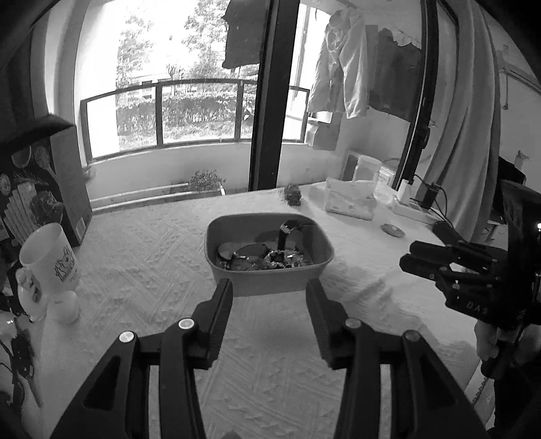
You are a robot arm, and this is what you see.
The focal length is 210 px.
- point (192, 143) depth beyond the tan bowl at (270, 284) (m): 1.47
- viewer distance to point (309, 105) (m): 1.40
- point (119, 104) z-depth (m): 1.23
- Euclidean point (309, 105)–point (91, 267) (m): 1.67
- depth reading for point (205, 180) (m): 1.66
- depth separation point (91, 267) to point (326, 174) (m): 2.13
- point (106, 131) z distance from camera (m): 1.31
